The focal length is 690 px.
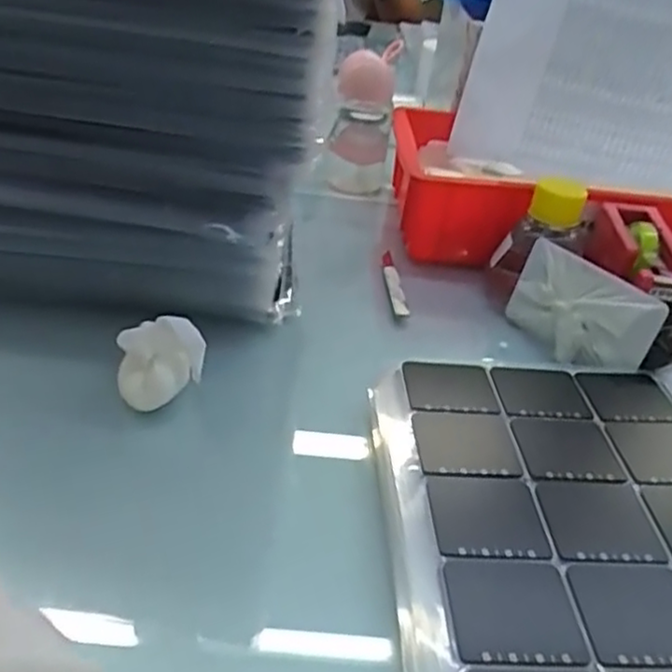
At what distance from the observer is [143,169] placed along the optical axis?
1.464 ft

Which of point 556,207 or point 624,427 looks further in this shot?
point 556,207

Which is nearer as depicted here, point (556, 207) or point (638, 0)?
point (556, 207)

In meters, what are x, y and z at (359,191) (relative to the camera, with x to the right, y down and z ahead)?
(0.026, -0.155, 0.745)

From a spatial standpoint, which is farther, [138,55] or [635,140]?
[635,140]

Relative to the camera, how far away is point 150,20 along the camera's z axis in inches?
15.75

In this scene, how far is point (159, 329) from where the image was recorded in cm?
42.4

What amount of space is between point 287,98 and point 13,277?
22.8cm

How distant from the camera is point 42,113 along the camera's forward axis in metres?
0.44

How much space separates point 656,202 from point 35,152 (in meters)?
0.48

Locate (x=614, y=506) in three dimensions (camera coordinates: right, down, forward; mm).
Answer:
(166, 101, 413)

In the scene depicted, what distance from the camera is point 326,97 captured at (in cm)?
43.5

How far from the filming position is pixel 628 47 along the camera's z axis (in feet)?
2.20

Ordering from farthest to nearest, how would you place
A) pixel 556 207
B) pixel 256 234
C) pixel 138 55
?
pixel 556 207
pixel 256 234
pixel 138 55

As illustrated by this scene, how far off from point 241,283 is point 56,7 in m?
0.20

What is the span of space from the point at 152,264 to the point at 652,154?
1.615 ft

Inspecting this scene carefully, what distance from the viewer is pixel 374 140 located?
751 millimetres

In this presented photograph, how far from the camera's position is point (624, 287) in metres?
0.49

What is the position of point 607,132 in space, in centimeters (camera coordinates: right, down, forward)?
(26.9, -20.2, 69.0)

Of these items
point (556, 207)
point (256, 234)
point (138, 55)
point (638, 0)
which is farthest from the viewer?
point (638, 0)

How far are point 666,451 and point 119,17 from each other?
0.41 m

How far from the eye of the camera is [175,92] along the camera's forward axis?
42.8cm

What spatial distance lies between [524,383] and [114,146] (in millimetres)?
310
